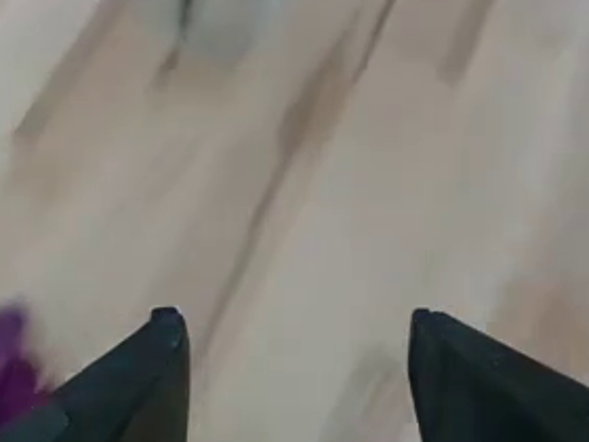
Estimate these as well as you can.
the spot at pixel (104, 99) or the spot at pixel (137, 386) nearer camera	spot at pixel (137, 386)
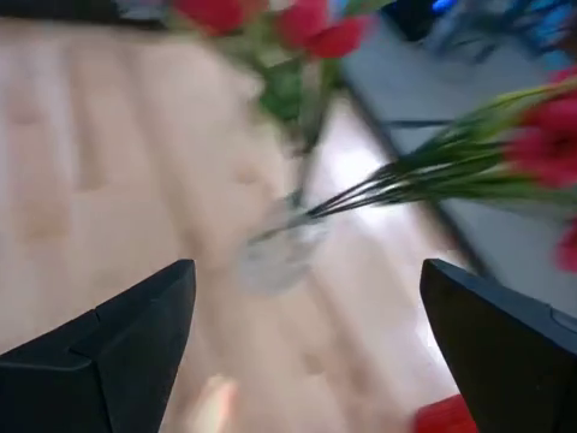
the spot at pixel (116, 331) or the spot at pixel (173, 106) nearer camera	spot at pixel (116, 331)
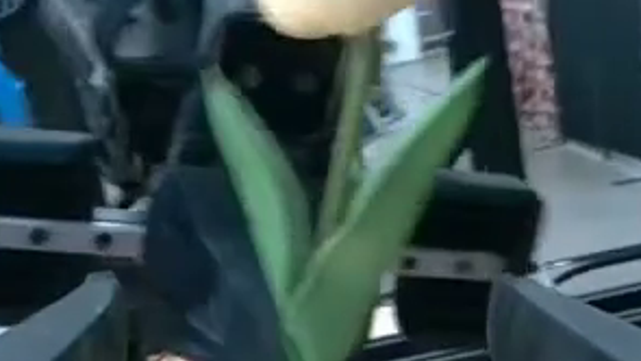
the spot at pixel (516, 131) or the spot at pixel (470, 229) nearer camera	spot at pixel (470, 229)
